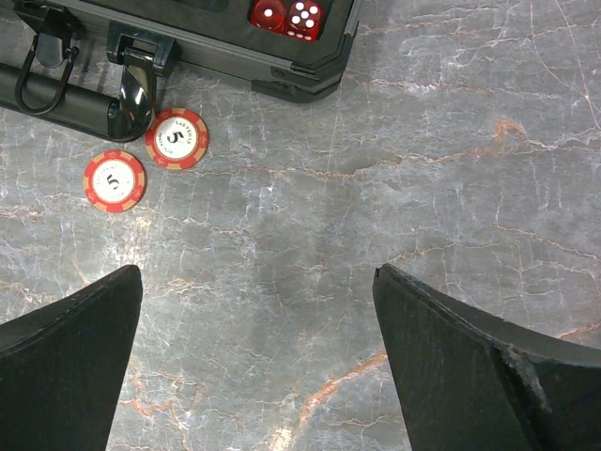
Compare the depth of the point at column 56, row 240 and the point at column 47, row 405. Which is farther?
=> The point at column 56, row 240.
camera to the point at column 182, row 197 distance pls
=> 0.251 m.
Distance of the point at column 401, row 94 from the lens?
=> 0.263 m.
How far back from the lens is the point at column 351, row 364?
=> 0.252 m.
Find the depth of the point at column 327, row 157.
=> 0.258 m.
